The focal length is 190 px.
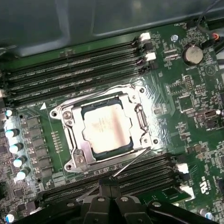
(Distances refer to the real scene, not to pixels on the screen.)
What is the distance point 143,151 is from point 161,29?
133 millimetres

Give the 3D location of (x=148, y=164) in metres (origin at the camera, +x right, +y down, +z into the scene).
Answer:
(0.037, 0.055, 0.195)

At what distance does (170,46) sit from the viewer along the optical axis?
0.682ft

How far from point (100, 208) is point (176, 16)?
19.5cm

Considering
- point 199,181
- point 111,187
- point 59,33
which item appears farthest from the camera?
point 199,181

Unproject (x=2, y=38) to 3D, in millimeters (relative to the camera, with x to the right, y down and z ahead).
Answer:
(-89, -59, 143)

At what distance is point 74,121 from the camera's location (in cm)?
18.2

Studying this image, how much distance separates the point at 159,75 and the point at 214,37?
66mm

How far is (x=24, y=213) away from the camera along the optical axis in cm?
17.3

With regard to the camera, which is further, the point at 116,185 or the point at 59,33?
the point at 59,33

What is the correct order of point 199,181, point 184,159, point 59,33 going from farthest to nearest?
point 199,181
point 184,159
point 59,33

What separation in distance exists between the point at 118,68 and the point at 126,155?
89mm

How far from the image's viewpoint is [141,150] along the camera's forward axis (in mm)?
195

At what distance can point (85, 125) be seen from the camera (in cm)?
18.1

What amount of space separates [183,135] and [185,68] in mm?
74

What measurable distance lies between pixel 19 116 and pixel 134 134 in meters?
0.115

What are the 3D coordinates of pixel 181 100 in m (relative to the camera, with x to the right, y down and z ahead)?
(0.076, -0.012, 0.208)

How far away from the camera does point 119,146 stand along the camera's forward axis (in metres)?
0.186

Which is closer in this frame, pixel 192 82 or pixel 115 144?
pixel 115 144

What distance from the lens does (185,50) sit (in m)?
0.207

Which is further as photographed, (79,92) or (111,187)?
(79,92)

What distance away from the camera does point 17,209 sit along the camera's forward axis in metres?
0.172

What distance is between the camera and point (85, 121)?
18.1cm
